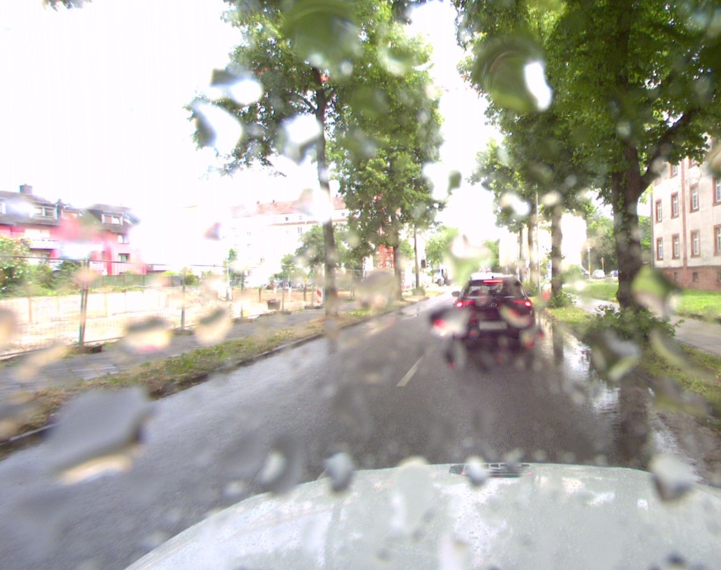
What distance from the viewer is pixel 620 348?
8.30 metres

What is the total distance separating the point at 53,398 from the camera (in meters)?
7.53

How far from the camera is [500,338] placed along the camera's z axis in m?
9.49

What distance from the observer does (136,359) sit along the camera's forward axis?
11.2m

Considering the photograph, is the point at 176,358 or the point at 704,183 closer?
the point at 176,358

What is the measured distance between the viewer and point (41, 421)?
21.2ft

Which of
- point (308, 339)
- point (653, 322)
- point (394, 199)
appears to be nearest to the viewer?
point (653, 322)

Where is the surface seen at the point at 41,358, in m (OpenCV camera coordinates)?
(-6.01, 1.40, 11.62)

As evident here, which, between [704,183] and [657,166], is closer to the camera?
[657,166]

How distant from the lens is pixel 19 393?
7.95 meters

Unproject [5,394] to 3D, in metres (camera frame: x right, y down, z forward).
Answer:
(-4.44, 1.40, 7.82)

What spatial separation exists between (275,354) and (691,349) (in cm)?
860

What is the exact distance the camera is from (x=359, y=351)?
10.9 m

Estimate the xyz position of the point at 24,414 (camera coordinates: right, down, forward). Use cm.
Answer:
(-364, 144, 673)

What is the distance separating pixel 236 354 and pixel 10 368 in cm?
358

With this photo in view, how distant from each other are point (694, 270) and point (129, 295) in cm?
6236

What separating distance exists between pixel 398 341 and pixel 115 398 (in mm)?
6229

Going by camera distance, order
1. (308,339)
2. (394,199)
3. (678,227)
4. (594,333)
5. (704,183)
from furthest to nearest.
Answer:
1. (678,227)
2. (704,183)
3. (394,199)
4. (308,339)
5. (594,333)

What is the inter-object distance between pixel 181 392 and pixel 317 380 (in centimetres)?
199

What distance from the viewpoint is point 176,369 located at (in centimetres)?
942

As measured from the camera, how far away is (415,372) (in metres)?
8.10

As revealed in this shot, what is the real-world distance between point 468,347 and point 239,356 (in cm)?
453
